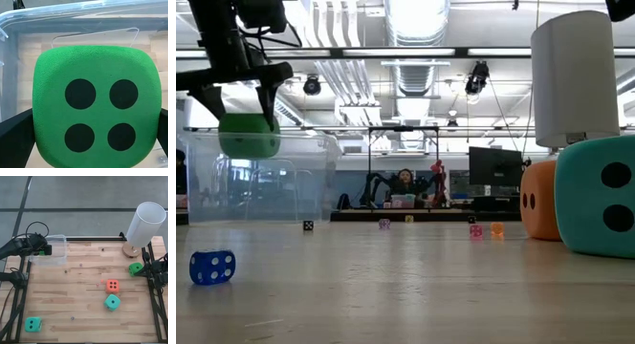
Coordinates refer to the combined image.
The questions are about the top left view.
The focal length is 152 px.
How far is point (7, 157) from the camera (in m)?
0.07
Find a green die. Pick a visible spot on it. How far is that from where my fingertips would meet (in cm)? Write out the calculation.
Where the fingertips would meet: pixel (96, 111), depth ≈ 11.0 cm
Green die: pixel (96, 118), depth ≈ 8.6 cm
Forward = object depth - fingertip depth = 8.6 - 11.0 = -2.4 cm
Right of the fingertips ≈ -0.2 cm
Down from the fingertips ≈ 0.0 cm
Straight-line distance = √(forward² + right² + down²) = √((-2.4)² + (-0.2)² + 0.0²) = 2.4 cm
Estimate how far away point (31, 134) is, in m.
0.09
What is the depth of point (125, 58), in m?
0.08
